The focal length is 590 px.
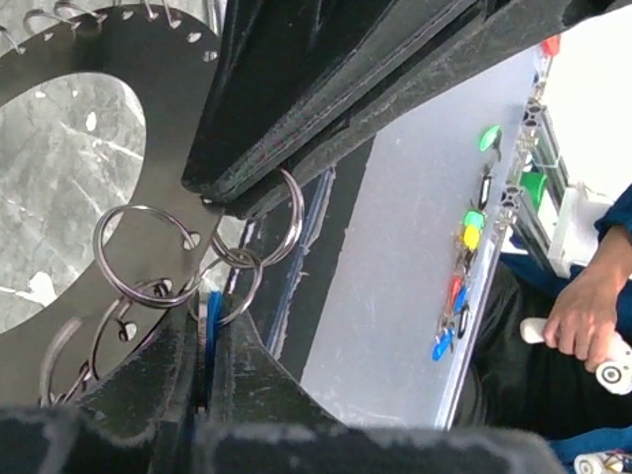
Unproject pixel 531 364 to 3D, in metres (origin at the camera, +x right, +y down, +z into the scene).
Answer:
(0.391, 0.234, 1.138)

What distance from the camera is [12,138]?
232 millimetres

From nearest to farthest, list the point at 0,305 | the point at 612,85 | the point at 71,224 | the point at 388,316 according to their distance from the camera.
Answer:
the point at 0,305 < the point at 71,224 < the point at 388,316 < the point at 612,85

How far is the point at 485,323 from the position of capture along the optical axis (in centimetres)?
111.8

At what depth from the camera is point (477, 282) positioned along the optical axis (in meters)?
0.813

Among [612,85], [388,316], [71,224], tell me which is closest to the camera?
[71,224]

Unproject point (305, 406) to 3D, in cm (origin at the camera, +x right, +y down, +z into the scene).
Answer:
(-0.2, 2.3, 8.1)

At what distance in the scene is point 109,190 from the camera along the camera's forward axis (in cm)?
27.9

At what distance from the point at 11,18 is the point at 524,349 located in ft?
3.555

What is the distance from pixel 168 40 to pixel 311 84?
0.216 feet

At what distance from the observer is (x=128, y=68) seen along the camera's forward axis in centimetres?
15.8

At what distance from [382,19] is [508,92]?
2.360ft

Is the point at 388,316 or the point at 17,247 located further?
the point at 388,316

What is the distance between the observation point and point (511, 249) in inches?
45.91

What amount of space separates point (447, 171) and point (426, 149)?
0.063 m

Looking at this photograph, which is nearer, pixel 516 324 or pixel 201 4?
pixel 201 4

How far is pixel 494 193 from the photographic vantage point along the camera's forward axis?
0.807m

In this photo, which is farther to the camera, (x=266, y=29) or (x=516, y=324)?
(x=516, y=324)

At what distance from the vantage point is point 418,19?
0.343ft

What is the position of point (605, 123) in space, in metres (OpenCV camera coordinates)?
(0.877, -0.347, 1.925)

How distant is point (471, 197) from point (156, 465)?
707mm

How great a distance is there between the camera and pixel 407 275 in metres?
0.604

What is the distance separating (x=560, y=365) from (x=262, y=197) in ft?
3.716
